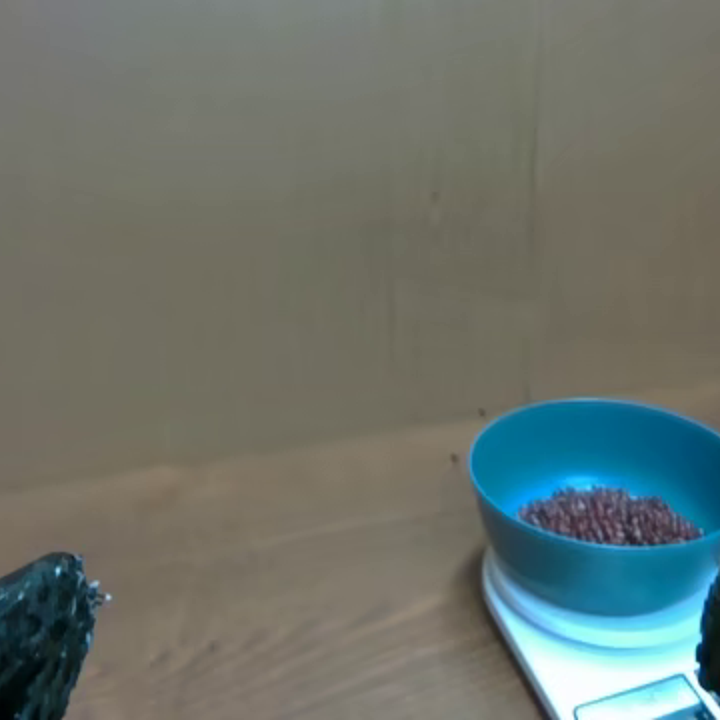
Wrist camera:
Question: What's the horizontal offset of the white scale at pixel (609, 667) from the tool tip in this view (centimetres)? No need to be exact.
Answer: It comes to 11 cm to the right.

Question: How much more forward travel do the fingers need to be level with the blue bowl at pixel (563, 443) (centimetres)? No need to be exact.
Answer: Still 33 cm.

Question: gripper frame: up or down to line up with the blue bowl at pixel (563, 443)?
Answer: It's down in the gripper's frame.

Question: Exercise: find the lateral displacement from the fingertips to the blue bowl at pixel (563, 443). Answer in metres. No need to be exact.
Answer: About 0.11 m to the right, I think.

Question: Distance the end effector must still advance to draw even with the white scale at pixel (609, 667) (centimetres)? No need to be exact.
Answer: That'd be 17 cm.

